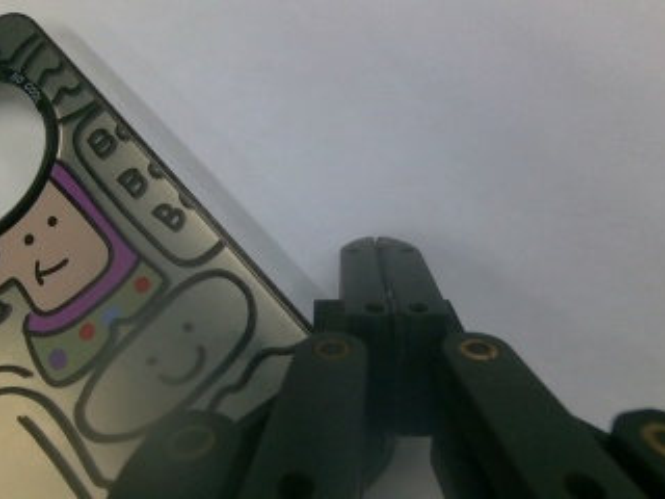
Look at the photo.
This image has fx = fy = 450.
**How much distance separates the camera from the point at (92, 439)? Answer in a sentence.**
The camera is separated from the point at (92, 439) by 88 millimetres.

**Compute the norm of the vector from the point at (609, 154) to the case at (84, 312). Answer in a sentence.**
The vector from the point at (609, 154) to the case at (84, 312) has a length of 134 millimetres.

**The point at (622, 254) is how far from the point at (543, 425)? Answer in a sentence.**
distance from the point at (543, 425) to the point at (622, 254) is roughly 75 millimetres

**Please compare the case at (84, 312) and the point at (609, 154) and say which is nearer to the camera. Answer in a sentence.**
Looking at the case at (84, 312) and the point at (609, 154), the camera sits closer to the case at (84, 312).

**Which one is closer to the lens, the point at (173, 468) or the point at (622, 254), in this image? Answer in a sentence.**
Checking the point at (173, 468) against the point at (622, 254), the one with less depth is the point at (173, 468).

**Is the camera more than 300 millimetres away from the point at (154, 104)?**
no

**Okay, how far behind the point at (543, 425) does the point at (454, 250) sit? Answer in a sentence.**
The depth of the point at (454, 250) exceeds that of the point at (543, 425) by 60 millimetres.

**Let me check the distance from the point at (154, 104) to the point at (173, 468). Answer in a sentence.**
The straight-line distance between the point at (154, 104) and the point at (173, 468) is 112 millimetres.

